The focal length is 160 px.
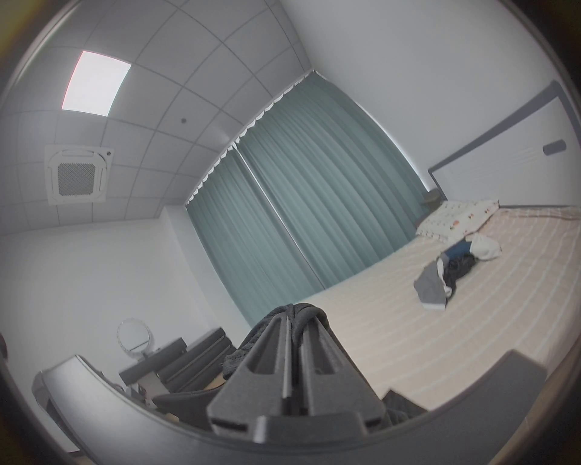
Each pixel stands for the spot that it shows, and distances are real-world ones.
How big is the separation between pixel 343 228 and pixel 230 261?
1.889m

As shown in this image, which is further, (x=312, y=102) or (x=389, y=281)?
(x=312, y=102)

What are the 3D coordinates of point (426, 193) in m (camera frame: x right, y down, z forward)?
(1.539, -0.440, 1.396)

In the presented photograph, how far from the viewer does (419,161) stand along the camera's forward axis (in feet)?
4.008

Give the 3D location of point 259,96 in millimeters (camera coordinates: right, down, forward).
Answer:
(-420, -1905, 1756)

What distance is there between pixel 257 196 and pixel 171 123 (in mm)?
1506

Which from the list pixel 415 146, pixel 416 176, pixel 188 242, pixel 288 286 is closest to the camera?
pixel 415 146

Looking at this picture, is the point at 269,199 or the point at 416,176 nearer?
the point at 416,176

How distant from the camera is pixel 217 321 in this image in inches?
86.76

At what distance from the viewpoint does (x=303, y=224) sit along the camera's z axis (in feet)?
6.575

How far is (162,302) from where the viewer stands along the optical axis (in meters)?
1.924

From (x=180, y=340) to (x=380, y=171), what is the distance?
10.928 ft

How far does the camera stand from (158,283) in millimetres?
2032

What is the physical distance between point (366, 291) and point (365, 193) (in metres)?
1.131

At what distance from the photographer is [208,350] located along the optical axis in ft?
5.920

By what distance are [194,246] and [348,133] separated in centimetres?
302.9

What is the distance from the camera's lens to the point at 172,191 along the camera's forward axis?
2.360 metres

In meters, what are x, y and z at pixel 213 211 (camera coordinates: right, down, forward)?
(-1.331, -0.366, 2.578)

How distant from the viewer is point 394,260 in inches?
46.41

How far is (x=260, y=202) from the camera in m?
2.199

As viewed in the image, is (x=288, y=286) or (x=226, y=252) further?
(x=226, y=252)

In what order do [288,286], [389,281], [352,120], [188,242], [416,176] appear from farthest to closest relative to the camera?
[188,242]
[288,286]
[352,120]
[416,176]
[389,281]

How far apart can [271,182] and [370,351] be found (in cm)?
206.9
